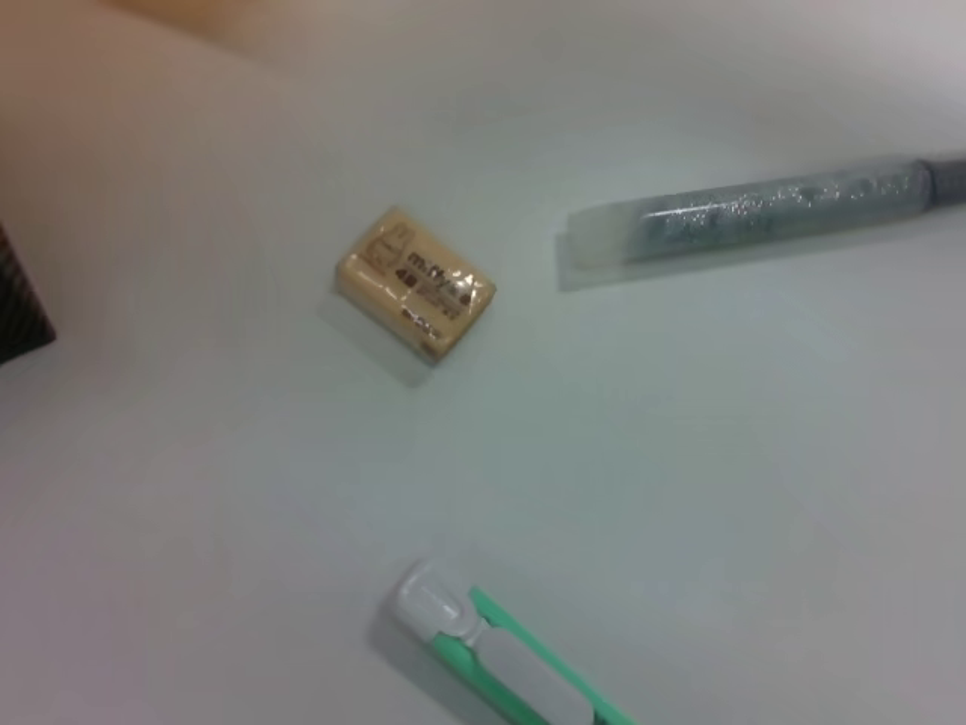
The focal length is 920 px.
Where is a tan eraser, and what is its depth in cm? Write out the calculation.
Location: (400, 275)
Edges: (359, 241), (469, 328)
Span in the image = sqrt((469 - 359)^2 + (328 - 241)^2) = 140 px
Actual span: about 3.3 cm
Depth = focal length * actual span / span in the image = 920 * 3.3 / 140 = 21.7 cm
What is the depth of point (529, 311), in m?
0.228
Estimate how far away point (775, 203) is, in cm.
23.6
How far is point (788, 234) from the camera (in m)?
0.246
